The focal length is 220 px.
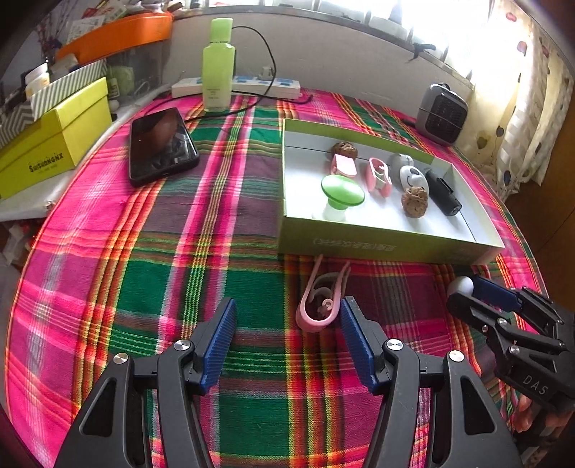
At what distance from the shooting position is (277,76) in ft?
1.512

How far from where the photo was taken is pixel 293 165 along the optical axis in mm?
209

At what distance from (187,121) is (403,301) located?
1.067ft

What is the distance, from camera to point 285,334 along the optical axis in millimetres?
119

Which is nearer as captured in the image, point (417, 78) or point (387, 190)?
point (387, 190)

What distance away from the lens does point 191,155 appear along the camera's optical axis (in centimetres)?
19.0

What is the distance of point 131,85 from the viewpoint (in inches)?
11.56

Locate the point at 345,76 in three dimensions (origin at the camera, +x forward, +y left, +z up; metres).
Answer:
(0.463, -0.159, 0.458)

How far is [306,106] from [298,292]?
0.339 m

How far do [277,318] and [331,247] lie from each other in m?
0.056

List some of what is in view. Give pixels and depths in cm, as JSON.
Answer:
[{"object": "pink clip", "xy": [322, 299], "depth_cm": 13.4}, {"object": "checked bench", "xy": [180, 252], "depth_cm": 13.9}]

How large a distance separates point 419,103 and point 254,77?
51.2 cm

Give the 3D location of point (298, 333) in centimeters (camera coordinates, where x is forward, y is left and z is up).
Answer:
(12.0, -0.7, -5.1)

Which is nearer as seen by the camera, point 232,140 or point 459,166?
point 232,140

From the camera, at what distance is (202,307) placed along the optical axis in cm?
12.1

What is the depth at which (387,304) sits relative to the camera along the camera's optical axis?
0.139m

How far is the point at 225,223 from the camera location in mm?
158

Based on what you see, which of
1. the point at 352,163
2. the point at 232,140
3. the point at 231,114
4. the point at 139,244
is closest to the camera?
the point at 139,244
